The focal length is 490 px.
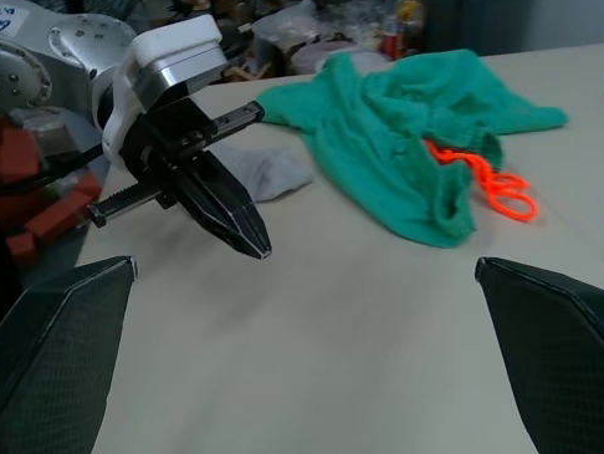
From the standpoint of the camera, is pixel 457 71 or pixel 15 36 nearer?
pixel 15 36

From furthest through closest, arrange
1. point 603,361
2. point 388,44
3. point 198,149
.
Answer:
point 388,44 > point 198,149 > point 603,361

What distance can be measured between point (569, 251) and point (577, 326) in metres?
0.309

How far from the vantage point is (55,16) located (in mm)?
293

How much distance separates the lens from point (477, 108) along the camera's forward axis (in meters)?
0.512

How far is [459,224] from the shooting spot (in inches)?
13.70

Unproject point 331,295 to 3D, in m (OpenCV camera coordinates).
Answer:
(0.019, 0.046, 0.325)

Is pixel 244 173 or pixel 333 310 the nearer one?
pixel 333 310

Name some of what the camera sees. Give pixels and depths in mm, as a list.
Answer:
- sock (264, 169): 445 mm

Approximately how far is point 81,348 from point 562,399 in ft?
0.246

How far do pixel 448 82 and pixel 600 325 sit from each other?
1.572 ft

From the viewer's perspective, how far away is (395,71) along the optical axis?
0.497 meters

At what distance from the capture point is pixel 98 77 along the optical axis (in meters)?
0.278

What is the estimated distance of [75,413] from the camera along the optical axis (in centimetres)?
7.1

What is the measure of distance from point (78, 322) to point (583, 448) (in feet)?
0.253

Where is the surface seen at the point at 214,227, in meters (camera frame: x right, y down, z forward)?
(-0.048, 0.000, 0.261)

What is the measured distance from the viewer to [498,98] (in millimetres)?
514

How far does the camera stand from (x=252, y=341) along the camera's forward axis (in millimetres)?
294
